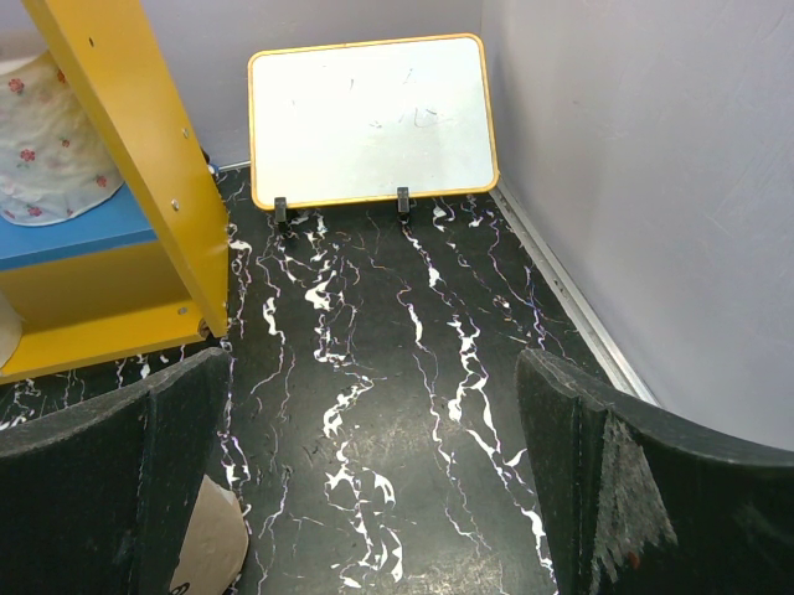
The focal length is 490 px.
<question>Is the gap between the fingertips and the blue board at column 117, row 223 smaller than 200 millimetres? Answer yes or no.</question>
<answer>no</answer>
